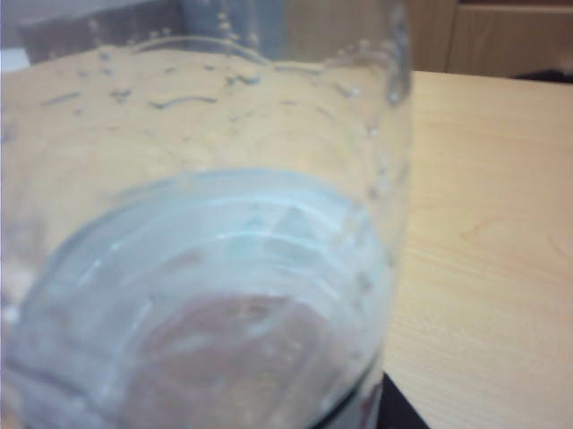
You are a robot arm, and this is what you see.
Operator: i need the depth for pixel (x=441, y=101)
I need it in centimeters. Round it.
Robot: About 54cm from the camera.
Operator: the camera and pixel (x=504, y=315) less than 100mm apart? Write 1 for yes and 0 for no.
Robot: 0
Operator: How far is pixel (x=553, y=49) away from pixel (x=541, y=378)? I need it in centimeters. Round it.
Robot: About 112cm.
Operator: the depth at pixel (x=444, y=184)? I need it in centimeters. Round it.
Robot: About 35cm from the camera.
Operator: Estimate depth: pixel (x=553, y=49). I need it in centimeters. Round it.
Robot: I'd say 104cm.
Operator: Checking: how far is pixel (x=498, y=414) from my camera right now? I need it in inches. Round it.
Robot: Somewhere near 7in.
